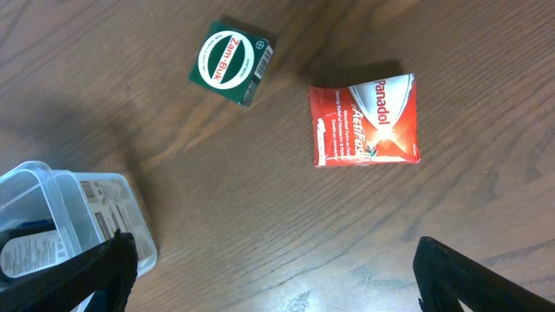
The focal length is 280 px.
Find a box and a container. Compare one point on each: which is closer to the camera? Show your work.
Box: pixel (236, 52), depth ~ 26.0 cm
Container: pixel (80, 199), depth ~ 23.2 cm
Compare the depths: 23.2 < 26.0
Answer: container
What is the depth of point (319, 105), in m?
0.23
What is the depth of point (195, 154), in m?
0.29
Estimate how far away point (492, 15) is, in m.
0.24
